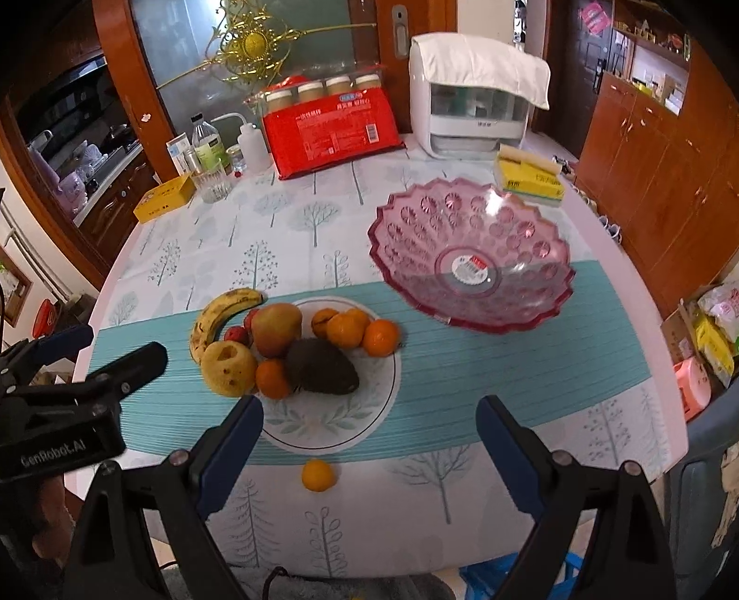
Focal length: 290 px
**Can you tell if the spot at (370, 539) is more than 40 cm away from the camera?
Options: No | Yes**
No

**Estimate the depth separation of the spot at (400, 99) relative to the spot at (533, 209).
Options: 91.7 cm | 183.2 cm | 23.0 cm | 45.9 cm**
23.0 cm

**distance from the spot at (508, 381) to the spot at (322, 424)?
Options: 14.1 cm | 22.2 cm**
22.2 cm

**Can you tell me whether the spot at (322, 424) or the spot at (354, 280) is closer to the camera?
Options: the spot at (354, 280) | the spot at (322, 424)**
the spot at (322, 424)

